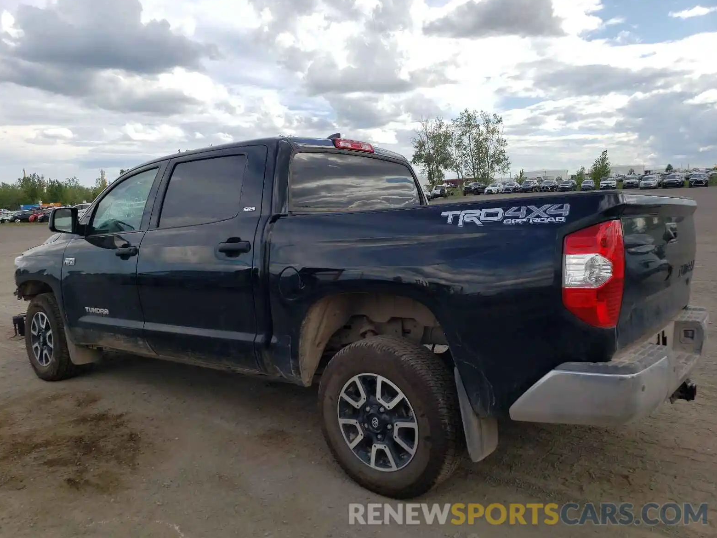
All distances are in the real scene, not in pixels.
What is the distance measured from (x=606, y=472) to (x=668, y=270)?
3.98 ft

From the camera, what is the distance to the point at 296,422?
4066 millimetres

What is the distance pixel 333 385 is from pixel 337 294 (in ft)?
1.67

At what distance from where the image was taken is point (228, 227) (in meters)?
3.66

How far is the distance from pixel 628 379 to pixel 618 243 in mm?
566

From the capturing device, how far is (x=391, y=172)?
14.8ft

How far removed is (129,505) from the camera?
3027 millimetres

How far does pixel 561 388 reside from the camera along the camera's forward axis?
7.82ft

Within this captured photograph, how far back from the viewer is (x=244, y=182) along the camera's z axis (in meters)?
3.71

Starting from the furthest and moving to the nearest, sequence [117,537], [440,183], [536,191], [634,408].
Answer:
1. [440,183]
2. [536,191]
3. [117,537]
4. [634,408]

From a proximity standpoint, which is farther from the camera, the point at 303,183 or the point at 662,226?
the point at 303,183

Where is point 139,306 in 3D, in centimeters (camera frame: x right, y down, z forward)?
(-168, 29, 423)

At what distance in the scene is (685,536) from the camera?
8.38ft

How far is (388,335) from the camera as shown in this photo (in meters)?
3.13

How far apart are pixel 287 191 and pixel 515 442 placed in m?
2.19

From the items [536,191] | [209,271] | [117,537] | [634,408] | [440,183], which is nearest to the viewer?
[634,408]

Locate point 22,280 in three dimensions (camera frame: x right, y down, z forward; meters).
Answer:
(-3.27, 0.11, 5.39)

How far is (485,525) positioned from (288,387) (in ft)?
8.12

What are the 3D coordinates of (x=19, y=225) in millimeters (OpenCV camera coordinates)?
(-29537, -3784, 48182)

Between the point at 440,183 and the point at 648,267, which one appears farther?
the point at 440,183

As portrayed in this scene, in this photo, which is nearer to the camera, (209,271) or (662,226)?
(662,226)

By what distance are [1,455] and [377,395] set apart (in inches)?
104

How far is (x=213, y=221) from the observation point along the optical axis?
12.5 feet
